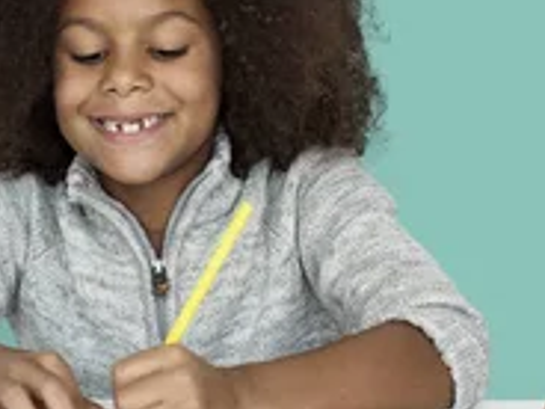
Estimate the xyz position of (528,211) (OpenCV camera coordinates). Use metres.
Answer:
(0.26, 0.01, 2.17)

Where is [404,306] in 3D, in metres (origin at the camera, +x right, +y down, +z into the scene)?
(0.09, 0.07, 1.41)

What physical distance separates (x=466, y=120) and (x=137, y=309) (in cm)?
60

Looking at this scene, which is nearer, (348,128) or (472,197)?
(348,128)

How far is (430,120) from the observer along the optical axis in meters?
2.14

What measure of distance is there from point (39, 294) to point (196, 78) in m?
0.22

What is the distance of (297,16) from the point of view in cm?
167

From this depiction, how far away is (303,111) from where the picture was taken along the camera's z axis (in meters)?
1.68

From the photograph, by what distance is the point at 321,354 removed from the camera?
132 cm

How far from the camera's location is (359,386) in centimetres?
130

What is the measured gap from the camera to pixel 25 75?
5.51 ft

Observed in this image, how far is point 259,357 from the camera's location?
1.65 metres

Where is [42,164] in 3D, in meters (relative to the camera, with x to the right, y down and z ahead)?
(-0.19, -0.03, 1.73)

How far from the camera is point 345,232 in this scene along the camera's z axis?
157 cm

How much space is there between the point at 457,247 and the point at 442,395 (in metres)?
0.84

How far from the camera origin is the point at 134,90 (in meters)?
1.59

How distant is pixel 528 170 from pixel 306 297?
563 mm

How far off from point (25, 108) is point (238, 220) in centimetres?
42

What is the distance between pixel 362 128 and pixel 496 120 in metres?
0.41
